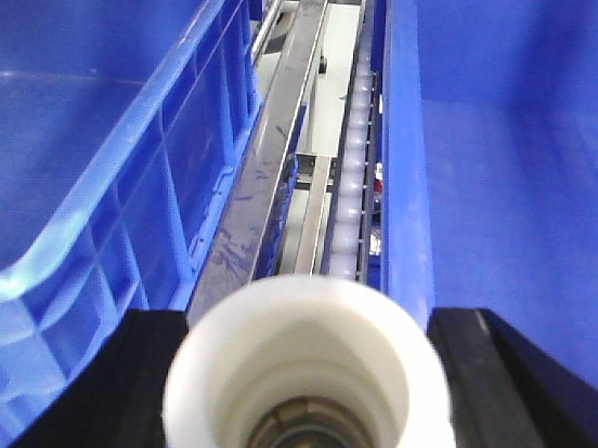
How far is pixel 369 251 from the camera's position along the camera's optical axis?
1.483 ft

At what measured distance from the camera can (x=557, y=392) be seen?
90mm

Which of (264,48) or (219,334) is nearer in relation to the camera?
(219,334)

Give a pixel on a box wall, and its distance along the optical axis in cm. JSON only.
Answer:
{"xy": [405, 154], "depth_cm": 23.9}

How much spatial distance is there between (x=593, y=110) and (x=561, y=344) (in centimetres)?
29.1

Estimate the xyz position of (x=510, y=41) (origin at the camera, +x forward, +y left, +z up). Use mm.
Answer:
(518, -206, 178)

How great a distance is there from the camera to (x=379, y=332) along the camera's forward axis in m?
0.096

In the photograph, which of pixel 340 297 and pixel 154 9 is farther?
pixel 154 9

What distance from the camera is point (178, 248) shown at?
14.35 inches

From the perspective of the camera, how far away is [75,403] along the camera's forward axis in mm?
82

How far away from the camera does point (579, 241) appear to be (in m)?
0.444

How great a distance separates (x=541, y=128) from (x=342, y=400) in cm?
50.7

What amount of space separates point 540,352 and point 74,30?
0.597 m

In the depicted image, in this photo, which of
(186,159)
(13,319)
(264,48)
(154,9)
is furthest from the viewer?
(264,48)

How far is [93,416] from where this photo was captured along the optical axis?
3.14 inches

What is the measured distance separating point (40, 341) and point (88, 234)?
0.043 meters

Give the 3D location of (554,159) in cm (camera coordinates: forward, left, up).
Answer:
(50.6, -24.0, 6.1)

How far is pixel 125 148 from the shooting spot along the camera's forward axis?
0.246 m
